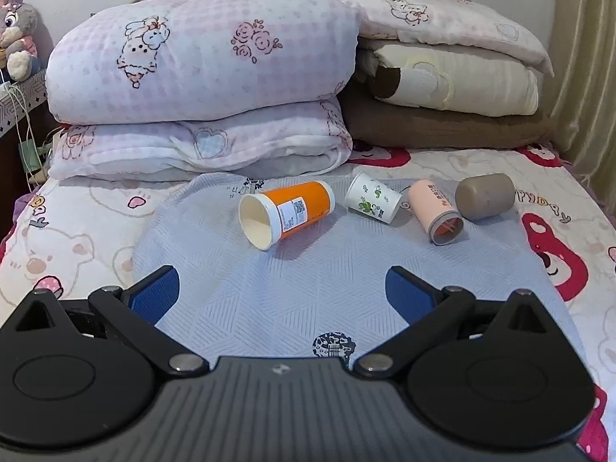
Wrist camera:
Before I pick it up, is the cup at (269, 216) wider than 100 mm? nope
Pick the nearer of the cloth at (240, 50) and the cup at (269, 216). the cup
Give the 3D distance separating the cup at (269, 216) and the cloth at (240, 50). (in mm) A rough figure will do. 281 mm
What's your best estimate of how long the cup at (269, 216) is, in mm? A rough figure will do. 148 mm
